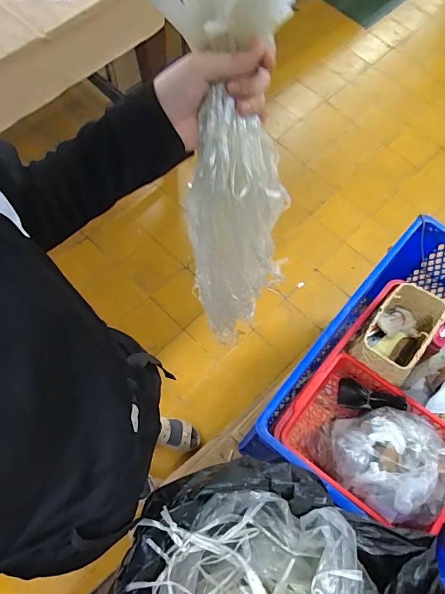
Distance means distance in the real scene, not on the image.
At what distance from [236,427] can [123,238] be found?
960mm

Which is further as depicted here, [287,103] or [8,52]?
[287,103]

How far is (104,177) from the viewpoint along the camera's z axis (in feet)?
1.383

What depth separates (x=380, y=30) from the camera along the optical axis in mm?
2256

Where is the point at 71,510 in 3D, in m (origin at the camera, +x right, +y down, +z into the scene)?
(-0.148, 0.212, 0.371)

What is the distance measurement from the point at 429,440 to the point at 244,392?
0.723 meters

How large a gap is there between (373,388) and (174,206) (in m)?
1.144

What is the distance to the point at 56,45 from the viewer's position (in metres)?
1.156

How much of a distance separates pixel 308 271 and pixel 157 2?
4.741 ft

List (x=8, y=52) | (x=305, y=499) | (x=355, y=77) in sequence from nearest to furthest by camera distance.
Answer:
(x=305, y=499), (x=8, y=52), (x=355, y=77)

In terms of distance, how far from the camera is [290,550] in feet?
1.943

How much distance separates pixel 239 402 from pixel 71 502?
110.9cm

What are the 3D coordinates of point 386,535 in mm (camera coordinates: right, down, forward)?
(256, 374, 571)

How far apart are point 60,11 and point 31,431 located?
1245 mm

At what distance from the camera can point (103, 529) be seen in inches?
17.05

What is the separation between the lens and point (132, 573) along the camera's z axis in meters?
0.531

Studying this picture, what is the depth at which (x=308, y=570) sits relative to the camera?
59.7 centimetres

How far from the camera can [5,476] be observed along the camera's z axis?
250 millimetres

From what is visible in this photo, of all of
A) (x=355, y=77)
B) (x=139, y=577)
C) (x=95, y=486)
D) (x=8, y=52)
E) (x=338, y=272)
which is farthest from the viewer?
(x=355, y=77)

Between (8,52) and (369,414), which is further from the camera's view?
(8,52)

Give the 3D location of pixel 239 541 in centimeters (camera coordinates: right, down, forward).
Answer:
(2.7, 38.6, 58.0)

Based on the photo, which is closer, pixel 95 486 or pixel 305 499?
pixel 95 486

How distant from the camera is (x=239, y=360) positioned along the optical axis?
154.9 centimetres
